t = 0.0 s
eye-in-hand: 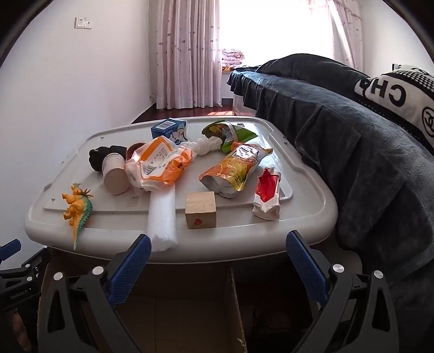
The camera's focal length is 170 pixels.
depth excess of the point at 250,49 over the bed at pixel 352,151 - 137cm.
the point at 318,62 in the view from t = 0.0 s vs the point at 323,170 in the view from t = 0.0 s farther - The point at 318,62 in the view from t = 0.0 s.
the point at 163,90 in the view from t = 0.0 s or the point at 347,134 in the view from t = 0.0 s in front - The point at 347,134 in the view from t = 0.0 s.
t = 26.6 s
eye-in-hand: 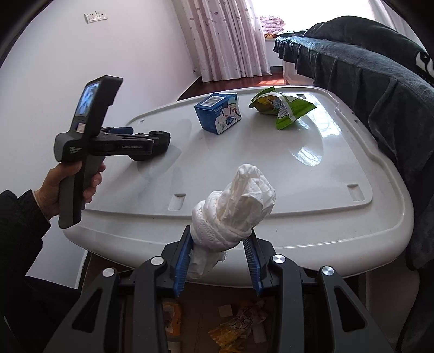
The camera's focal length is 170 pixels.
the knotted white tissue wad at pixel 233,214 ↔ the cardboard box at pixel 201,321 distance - 46cm.
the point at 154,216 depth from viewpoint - 20cm.
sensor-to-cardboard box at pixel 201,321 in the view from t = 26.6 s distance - 37cm.
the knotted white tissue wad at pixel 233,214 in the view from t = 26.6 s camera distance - 9cm.
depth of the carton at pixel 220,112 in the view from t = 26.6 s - 27cm.
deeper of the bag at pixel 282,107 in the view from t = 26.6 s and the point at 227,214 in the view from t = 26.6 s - The bag at pixel 282,107 in the view from t = 26.6 s.
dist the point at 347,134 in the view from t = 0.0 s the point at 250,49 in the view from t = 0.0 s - 220cm.
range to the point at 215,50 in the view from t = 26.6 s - 137cm.
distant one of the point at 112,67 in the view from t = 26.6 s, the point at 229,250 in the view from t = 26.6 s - The point at 112,67 in the view from t = 26.6 s.
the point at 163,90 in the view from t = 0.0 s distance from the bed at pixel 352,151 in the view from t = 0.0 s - 206cm.
